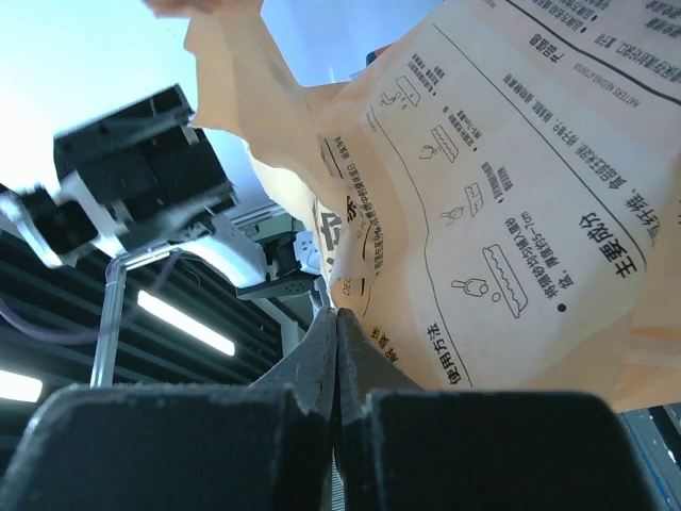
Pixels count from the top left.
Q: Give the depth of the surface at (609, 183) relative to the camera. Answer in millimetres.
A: 126 millimetres
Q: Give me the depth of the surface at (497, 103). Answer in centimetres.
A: 16.6 centimetres
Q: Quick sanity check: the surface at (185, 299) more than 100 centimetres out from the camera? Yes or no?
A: yes
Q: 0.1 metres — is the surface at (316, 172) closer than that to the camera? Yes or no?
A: no
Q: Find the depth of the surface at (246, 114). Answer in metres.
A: 0.155 metres
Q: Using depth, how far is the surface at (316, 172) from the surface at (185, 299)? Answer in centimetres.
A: 306.7 centimetres
